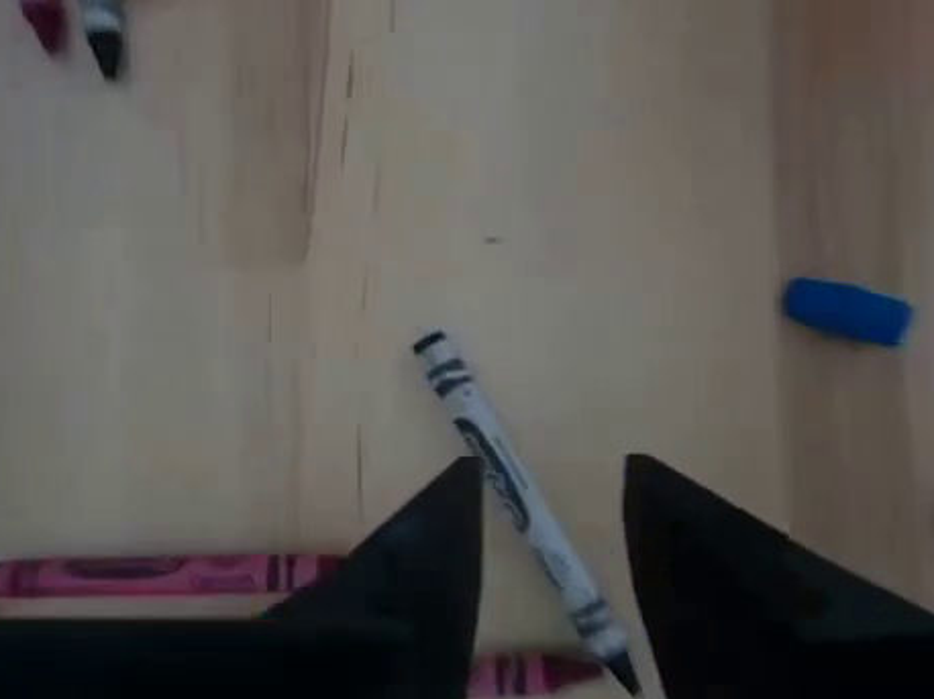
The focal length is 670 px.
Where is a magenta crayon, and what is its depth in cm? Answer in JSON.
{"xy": [153, 575], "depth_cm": 15.1}
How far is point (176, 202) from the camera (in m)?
0.165
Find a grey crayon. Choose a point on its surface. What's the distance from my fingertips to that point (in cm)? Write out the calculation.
Where the fingertips would meet: at (548, 483), depth ≈ 10.9 cm
Grey crayon: at (516, 500), depth ≈ 14.9 cm
Forward = object depth − fingertip depth = 14.9 − 10.9 = 4.0 cm
Right of the fingertips ≈ -0.3 cm
Down from the fingertips ≈ 1.1 cm
Straight-line distance = √(forward² + right² + down²) = √(4.0² + (-0.3)² + 1.1²) = 4.2 cm
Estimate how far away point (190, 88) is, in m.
0.167
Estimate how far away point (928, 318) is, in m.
0.149
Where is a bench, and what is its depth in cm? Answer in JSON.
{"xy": [643, 184], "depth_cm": 15.7}
